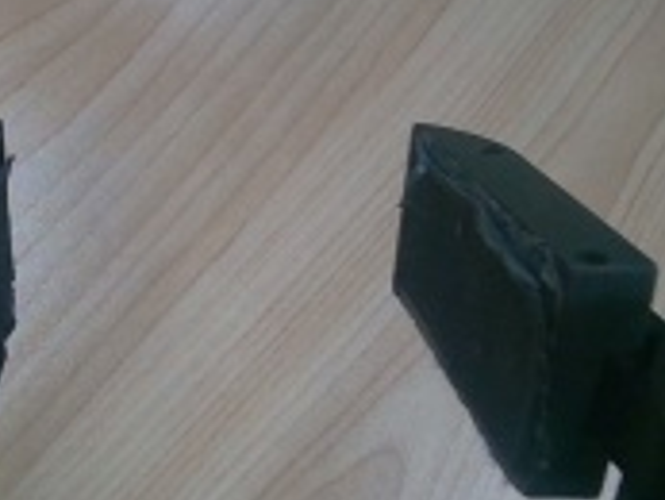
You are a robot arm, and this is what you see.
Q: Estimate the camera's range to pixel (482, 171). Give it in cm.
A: 10.3 cm
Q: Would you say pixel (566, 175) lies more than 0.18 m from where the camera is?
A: yes
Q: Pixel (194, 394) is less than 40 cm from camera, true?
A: yes
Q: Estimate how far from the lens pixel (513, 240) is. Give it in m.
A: 0.091 m
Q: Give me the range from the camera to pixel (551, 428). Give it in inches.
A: 3.5 in
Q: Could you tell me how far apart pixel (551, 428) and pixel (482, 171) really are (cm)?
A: 3.0 cm
